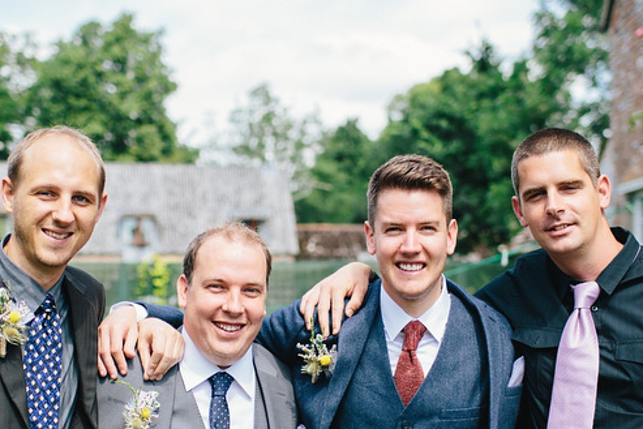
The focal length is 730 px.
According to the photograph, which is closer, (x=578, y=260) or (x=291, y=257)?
(x=578, y=260)

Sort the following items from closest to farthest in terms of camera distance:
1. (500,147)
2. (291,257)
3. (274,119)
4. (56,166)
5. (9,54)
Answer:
(56,166), (500,147), (291,257), (9,54), (274,119)

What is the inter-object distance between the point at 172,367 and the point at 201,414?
185mm

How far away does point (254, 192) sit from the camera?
125 feet

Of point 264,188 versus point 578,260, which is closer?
point 578,260

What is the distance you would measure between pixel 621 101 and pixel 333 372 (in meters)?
8.07

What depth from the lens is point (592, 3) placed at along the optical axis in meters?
29.4

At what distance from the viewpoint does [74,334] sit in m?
2.30

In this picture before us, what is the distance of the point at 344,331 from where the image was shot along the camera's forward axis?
253cm

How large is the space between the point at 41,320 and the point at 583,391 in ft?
5.58

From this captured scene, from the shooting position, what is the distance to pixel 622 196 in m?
9.40

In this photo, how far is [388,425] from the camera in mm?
2365

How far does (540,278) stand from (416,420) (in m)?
0.72

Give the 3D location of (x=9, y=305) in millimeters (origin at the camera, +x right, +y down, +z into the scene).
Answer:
(-911, 267, 2080)

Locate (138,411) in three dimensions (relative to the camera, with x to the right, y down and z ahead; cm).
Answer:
(-57, 62, 223)

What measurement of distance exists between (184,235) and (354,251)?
10634 mm

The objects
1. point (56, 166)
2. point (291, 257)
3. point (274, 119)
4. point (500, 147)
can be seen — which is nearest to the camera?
point (56, 166)

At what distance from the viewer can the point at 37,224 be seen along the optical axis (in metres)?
2.15

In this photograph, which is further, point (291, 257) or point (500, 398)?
point (291, 257)

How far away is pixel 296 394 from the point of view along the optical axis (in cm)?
256

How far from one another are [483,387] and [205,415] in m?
0.93

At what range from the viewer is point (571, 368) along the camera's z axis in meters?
2.31

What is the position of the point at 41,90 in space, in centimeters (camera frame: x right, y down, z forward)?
(-1520, -664, 3971)
